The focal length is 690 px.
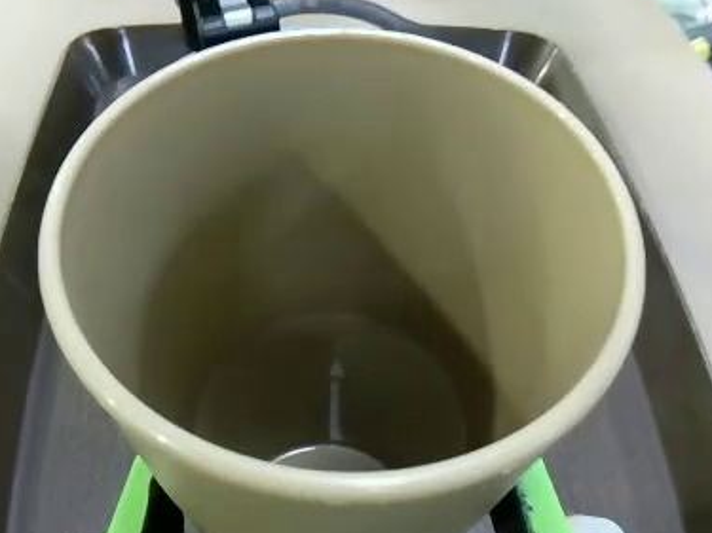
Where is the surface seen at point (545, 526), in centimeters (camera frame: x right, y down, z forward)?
(3.2, 4.3, 10.7)

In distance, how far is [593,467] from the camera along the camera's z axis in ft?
0.82

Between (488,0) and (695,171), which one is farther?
(488,0)

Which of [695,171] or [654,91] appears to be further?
[654,91]

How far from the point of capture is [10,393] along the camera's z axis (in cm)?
23.6

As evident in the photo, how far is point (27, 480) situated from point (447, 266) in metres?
0.18

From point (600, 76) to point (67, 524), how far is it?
15.69 inches

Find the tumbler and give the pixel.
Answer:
(338, 245)

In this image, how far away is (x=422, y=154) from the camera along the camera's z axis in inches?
4.89

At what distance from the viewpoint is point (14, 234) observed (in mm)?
266

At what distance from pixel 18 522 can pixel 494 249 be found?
194 millimetres

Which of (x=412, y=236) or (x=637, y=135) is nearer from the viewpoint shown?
(x=412, y=236)

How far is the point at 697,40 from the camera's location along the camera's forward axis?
680mm

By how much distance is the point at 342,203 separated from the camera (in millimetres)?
136

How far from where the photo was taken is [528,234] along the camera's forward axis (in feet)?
0.37

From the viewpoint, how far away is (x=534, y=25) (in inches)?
17.95

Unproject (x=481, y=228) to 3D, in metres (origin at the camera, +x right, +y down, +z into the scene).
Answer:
(0.023, -0.007, 0.125)

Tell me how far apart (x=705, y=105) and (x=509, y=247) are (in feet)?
1.26
